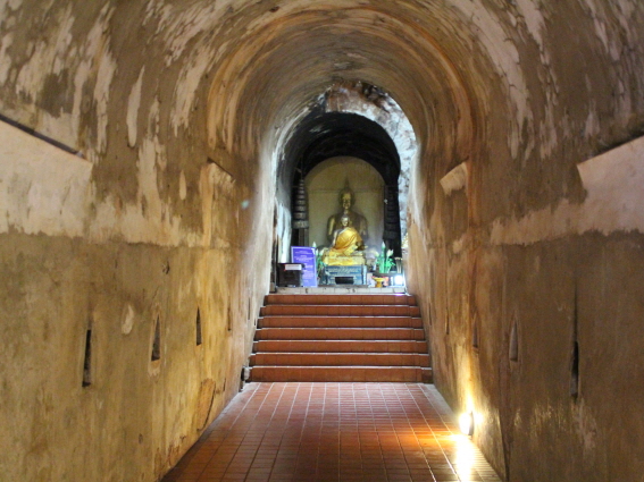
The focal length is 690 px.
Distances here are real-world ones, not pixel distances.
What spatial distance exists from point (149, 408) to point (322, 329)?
5.13 m

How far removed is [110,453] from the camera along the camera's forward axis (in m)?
3.74

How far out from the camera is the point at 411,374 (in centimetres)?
851

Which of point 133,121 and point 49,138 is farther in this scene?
point 133,121

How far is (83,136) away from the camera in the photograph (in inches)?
132

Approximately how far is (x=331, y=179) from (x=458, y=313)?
12945 mm

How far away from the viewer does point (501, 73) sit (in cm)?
462

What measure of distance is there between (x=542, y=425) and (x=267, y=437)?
276 cm

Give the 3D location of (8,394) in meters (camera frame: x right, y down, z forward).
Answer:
(-1.20, 0.59, 2.65)

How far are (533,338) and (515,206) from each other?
2.97 feet

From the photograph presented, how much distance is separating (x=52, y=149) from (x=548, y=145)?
2.51 m

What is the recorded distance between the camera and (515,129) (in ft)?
14.6

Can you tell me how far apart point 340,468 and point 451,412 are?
2121 millimetres

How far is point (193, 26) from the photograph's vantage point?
480cm

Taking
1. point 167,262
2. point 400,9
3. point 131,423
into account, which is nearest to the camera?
point 131,423

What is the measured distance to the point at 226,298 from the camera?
7.05 metres

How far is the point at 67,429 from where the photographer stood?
319cm

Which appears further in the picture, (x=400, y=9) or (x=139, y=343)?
(x=400, y=9)

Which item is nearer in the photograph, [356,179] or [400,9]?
[400,9]

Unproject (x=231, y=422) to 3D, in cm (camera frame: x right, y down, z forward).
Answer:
(-84, 169, 640)

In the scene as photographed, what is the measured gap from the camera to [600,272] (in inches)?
118

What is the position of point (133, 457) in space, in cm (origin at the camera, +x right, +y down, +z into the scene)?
(-112, 129, 411)

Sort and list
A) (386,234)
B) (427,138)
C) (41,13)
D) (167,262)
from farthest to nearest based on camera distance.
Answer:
(386,234)
(427,138)
(167,262)
(41,13)
